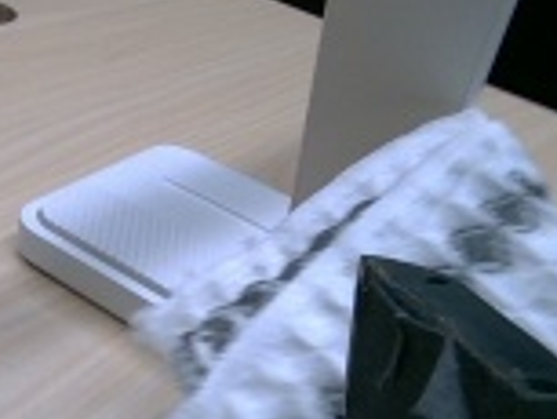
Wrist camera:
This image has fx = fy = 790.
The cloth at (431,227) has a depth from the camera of 17.9 cm.
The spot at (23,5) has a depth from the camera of 54.8 cm.
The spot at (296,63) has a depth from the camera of 57.6 cm.
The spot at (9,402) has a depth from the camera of 23.9 cm.
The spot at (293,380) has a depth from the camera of 15.5 cm.
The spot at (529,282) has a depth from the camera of 17.7 cm.
